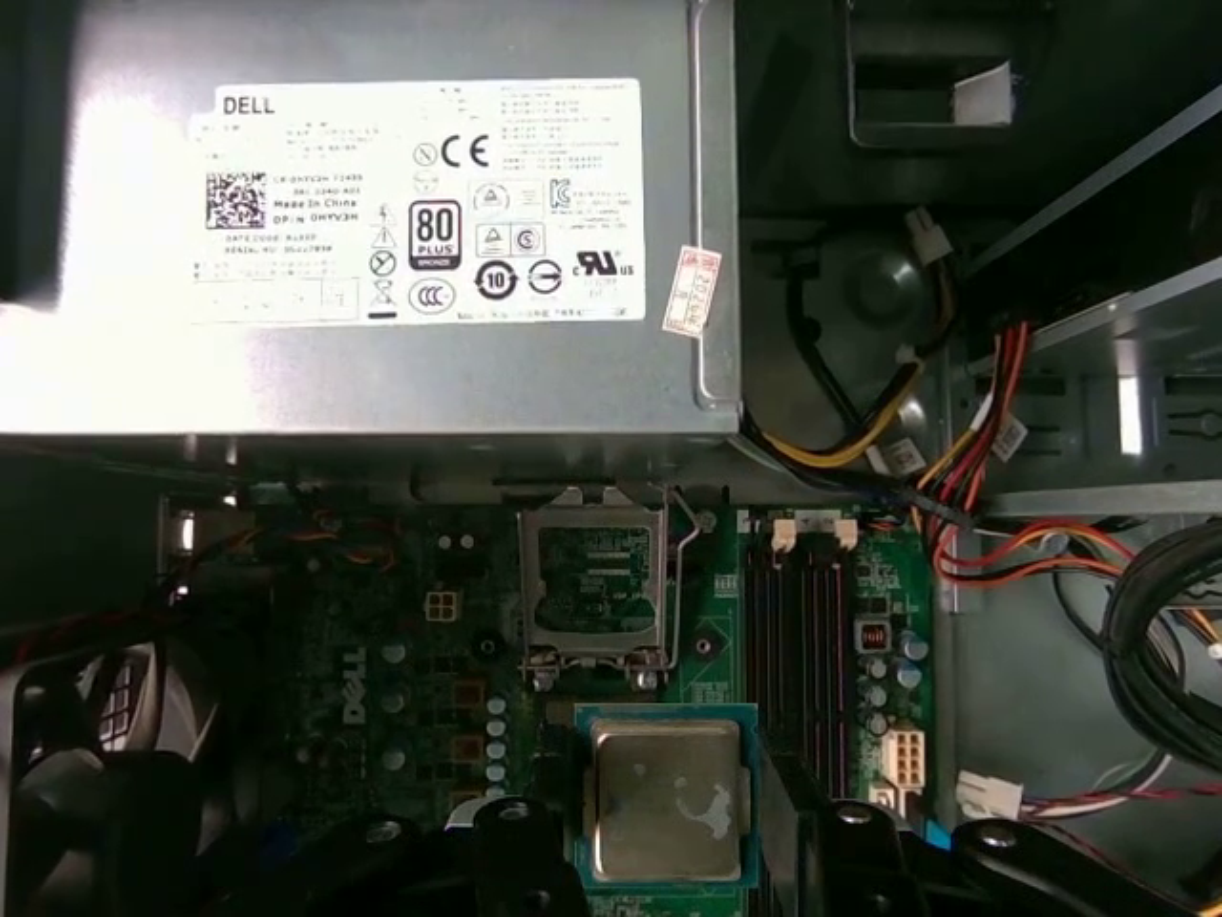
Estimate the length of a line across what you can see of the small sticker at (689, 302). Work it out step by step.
Real size ≈ 1.4 cm
Edges: (682, 333), (702, 251)
Apparent size = sqrt((702 - 682)^2 + (333 - 251)^2) = 84 px
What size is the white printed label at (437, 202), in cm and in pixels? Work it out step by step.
Real size ≈ 7.5 cm
Edges: (203, 207), (642, 199)
Apparent size = sqrt((642 - 203)^2 + (207 - 199)^2) = 439 px
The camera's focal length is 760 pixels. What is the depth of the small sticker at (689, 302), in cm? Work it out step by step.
Distance = focal length * real size / apparent size = 760 * 1.4 / 84 = 12.7 cm
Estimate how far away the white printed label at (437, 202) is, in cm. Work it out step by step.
Distance = focal length * real size / apparent size = 760 * 7.5 / 439 = 13.0 cm
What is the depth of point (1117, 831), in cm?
26.9
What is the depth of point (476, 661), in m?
0.260
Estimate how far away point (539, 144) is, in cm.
12.9
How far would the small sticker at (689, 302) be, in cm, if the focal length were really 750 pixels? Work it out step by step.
Distance = focal length * real size / apparent size = 750 * 1.4 / 84 = 12.5 cm
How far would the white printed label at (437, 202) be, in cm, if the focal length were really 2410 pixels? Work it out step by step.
Distance = focal length * real size / apparent size = 2410 * 7.5 / 439 = 41.2 cm
